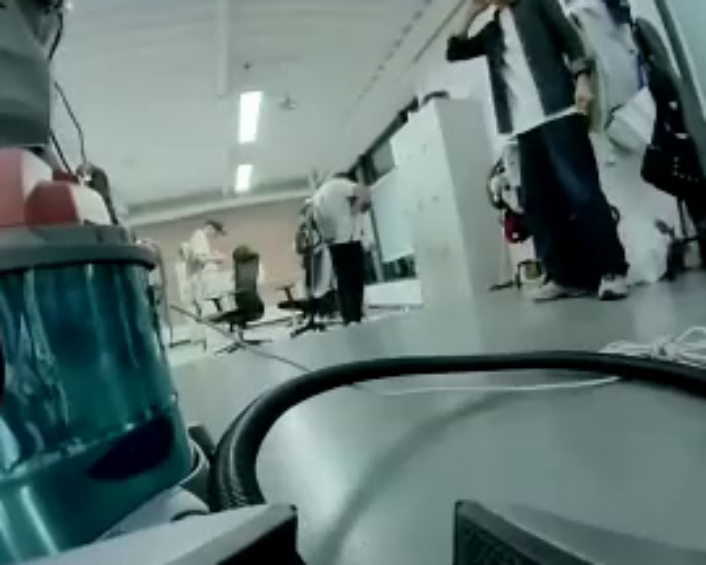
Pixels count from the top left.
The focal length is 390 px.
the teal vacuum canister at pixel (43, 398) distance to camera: 24 cm
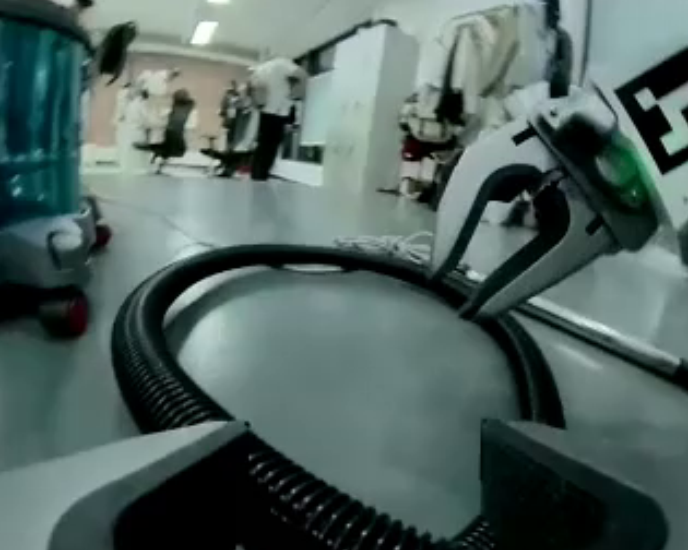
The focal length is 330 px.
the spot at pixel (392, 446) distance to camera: 23 cm
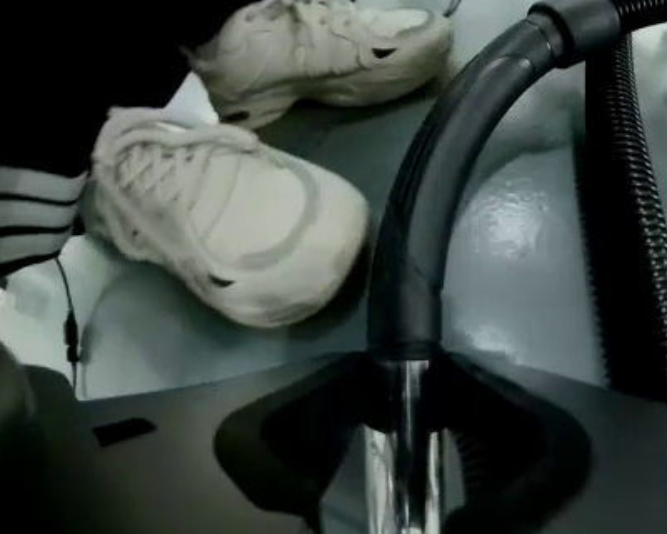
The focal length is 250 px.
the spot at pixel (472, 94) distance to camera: 8 cm
